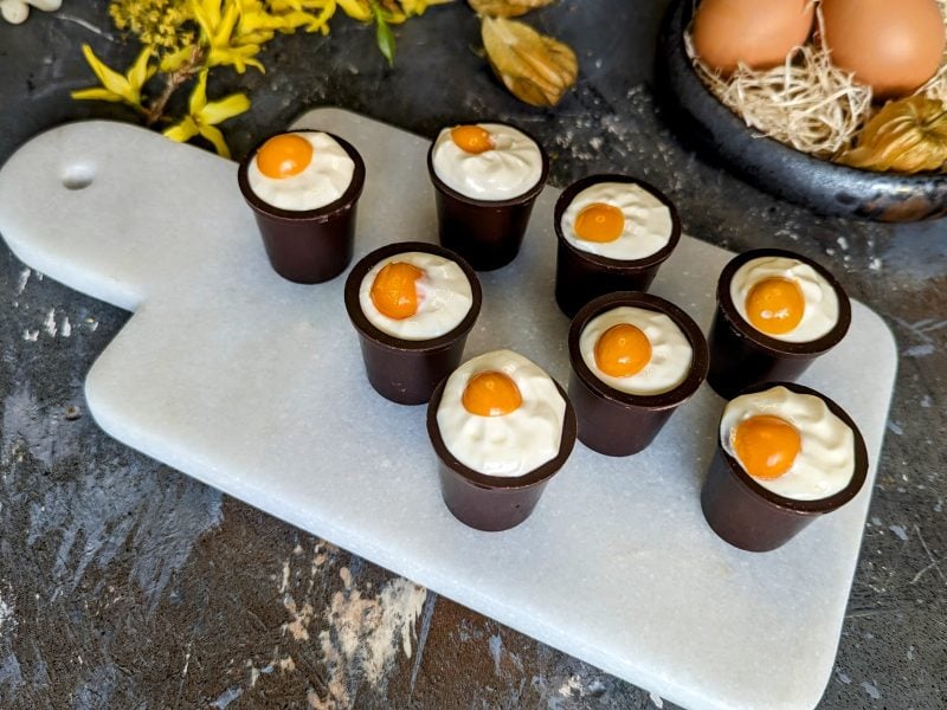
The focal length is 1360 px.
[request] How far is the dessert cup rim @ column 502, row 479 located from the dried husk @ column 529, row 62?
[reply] That's roughly 224 millimeters.
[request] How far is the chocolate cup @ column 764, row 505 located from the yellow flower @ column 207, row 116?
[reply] That's roughly 262 millimeters.
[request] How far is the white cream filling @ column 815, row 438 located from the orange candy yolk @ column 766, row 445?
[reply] That's roughly 17 millimeters.
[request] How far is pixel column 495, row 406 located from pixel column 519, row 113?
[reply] That's roughly 202 millimeters.
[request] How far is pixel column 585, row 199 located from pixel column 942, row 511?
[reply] That's roughly 159 millimeters.
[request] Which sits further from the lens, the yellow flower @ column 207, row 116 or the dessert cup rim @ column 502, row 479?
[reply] The yellow flower, by depth.
